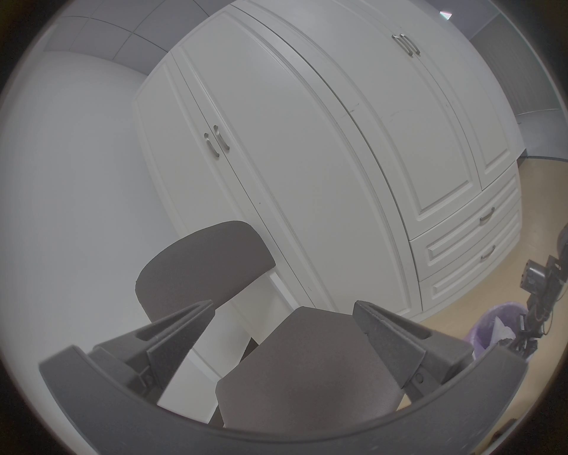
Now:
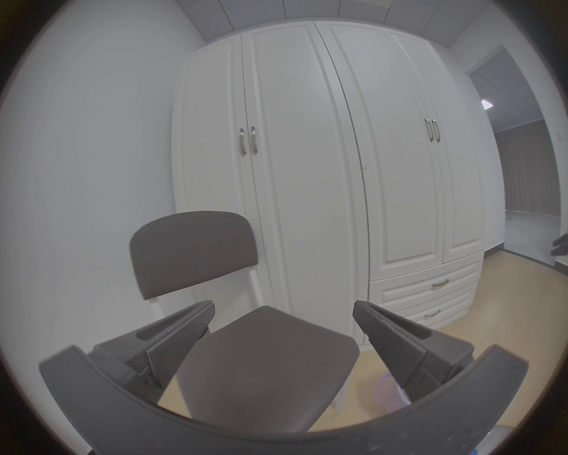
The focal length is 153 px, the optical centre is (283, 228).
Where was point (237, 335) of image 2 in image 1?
[274, 351]
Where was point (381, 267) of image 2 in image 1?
[417, 219]
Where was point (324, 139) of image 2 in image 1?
[292, 100]
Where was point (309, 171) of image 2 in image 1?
[290, 141]
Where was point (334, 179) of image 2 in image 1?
[322, 138]
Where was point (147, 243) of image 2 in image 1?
[150, 284]
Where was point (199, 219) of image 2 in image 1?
[192, 241]
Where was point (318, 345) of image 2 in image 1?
[367, 343]
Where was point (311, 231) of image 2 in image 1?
[320, 207]
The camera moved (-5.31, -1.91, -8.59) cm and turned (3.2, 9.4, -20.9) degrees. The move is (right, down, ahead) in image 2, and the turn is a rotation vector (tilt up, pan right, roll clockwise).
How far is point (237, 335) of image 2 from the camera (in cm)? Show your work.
Match in image 1: (274, 351)
Lens distortion: too large to triangulate
Depth by eye ≈ 37.8 cm
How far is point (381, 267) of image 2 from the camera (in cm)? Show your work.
Match in image 1: (417, 219)
Lens distortion: too large to triangulate
Depth by eye ≈ 54.0 cm
